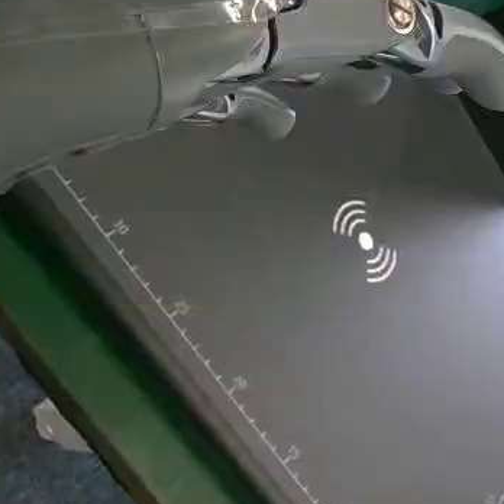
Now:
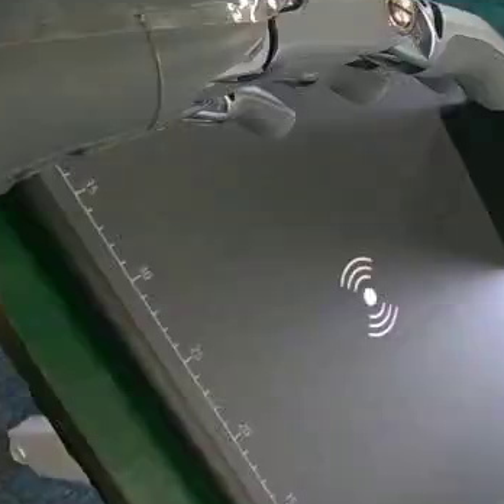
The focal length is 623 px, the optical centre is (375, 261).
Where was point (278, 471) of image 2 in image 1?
[278, 423]
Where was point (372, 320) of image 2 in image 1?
[370, 265]
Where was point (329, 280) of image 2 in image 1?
[320, 228]
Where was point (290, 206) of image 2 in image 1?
[273, 150]
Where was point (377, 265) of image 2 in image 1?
[371, 209]
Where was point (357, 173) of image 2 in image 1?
[343, 113]
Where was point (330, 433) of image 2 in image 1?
[331, 382]
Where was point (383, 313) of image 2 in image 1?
[380, 257]
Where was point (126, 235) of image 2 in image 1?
[96, 187]
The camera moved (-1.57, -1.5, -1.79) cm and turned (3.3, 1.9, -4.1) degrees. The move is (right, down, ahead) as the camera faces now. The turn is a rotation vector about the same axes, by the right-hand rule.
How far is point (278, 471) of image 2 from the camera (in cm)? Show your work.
Match in image 1: (278, 423)
Lens distortion: small
Without the rotation = (278, 423) rotated by (-3.3, -1.9, 4.1) degrees = (242, 455)
Parallax in x = 242 − 278 = -36 px
Pixels from centre = 242 − 375 = -133 px
Depth = (focal length × move right − pixels from centre × move ahead) ÷ parallax = (623 × (-1.57) − (-133) × (-1.79)) ÷ (-36) = (-978.11 − 238.07) ÷ (-36) = -1216.18 ÷ (-36) = 33.8 cm
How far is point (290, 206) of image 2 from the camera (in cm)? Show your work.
Match in image 1: (273, 150)
Lens distortion: small
Without the rotation = (273, 150) rotated by (-3.3, -1.9, 4.1) degrees = (260, 178)
Parallax in x = 260 − 290 = -30 px
Pixels from centre = 260 − 375 = -115 px
Depth = (focal length × move right − pixels from centre × move ahead) ÷ parallax = (623 × (-1.57) − (-115) × (-1.79)) ÷ (-30) = (-978.11 − 205.85) ÷ (-30) = -1183.96 ÷ (-30) = 39.5 cm
